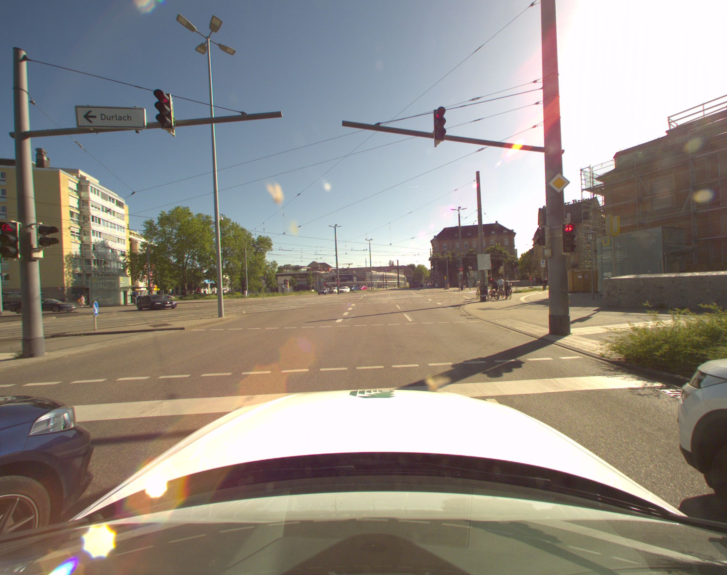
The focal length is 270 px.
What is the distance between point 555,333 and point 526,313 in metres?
5.12

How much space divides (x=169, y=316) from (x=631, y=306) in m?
25.0

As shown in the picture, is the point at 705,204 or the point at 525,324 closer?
the point at 525,324

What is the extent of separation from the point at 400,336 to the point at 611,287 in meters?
11.6

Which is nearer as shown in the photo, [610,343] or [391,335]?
[610,343]

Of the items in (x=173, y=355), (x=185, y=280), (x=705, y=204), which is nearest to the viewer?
(x=173, y=355)

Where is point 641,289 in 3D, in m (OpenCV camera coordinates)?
(12.08, 0.08, 11.67)

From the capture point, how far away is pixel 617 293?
12.5m

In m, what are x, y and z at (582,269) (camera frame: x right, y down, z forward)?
(24.76, -2.02, 30.42)

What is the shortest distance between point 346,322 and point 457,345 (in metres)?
5.90

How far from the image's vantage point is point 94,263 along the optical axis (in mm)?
52569

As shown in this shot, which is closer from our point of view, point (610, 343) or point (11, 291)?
point (610, 343)

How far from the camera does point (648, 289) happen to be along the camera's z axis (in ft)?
37.7

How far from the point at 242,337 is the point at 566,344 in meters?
9.19

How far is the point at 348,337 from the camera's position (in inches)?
332

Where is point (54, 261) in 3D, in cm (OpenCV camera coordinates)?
(-5156, -428, 4661)

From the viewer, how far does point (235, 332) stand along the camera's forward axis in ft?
32.2

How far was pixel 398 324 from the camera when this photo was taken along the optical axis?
11075mm

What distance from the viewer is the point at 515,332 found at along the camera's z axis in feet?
28.3

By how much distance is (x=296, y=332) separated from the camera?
31.5ft

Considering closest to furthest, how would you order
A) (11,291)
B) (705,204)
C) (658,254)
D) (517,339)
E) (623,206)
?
(517,339) < (658,254) < (705,204) < (623,206) < (11,291)

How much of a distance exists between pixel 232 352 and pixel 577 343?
845 cm

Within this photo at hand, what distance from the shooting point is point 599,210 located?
26257 millimetres
